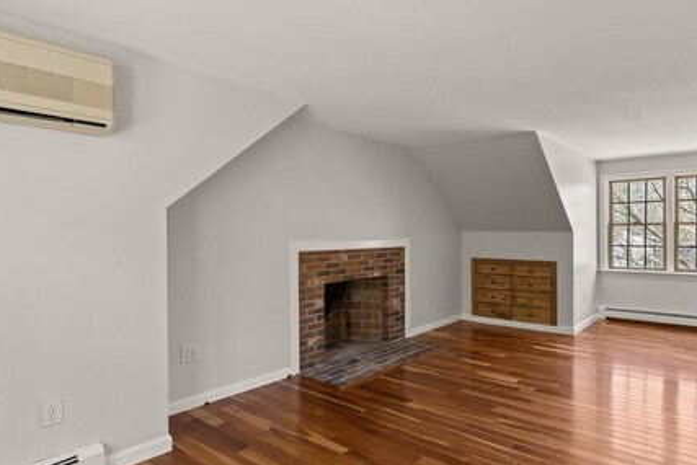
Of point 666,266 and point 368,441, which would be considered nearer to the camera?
point 368,441

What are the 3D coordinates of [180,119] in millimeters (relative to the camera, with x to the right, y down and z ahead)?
(-963, -667, 2791)

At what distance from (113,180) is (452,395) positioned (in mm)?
2702

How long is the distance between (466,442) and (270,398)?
157cm

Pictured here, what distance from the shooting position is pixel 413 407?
319cm

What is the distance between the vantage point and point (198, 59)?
267 cm

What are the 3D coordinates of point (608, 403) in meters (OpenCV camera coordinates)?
(1.94, 1.28, 3.03)

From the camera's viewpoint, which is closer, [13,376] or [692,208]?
[13,376]

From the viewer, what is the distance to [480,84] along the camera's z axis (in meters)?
2.85

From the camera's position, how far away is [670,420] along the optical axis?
2.69 m

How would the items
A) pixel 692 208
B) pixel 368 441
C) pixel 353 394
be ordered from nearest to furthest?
pixel 368 441 < pixel 353 394 < pixel 692 208

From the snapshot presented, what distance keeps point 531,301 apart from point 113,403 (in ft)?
14.8

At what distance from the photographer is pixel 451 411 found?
3.07 m

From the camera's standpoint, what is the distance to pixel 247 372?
3.72 meters

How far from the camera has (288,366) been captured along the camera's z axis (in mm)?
3995

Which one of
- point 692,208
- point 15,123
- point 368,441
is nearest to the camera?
point 15,123

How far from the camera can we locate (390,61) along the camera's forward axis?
2558mm

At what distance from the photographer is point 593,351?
14.1ft

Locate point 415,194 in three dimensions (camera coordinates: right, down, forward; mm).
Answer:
(847, -455, 5294)

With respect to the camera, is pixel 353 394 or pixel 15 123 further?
pixel 353 394

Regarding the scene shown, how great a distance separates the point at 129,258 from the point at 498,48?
7.70 feet

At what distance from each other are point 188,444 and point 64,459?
0.62 m

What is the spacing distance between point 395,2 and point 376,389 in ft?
9.29
